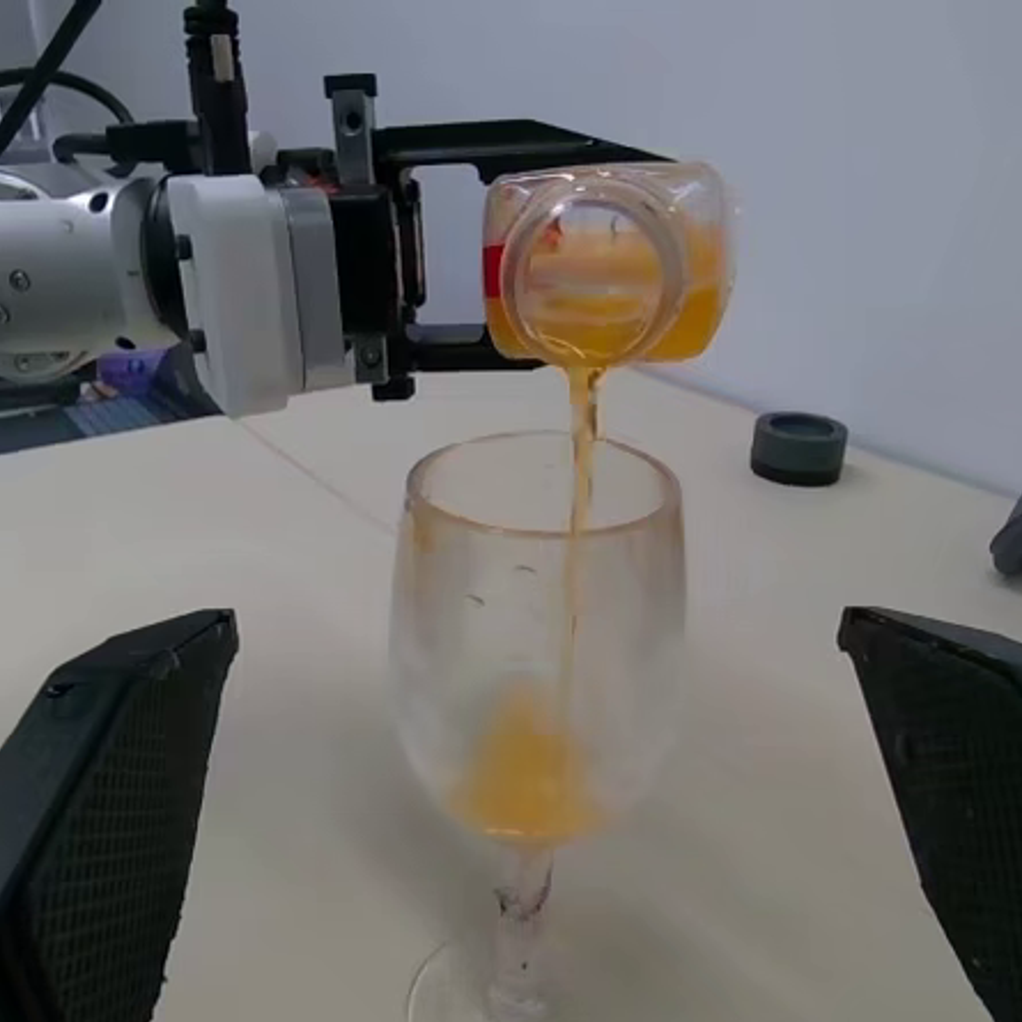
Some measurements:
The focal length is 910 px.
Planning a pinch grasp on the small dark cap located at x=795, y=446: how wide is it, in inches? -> 2.3 in.
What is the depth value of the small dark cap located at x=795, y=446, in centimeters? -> 57.7 cm.
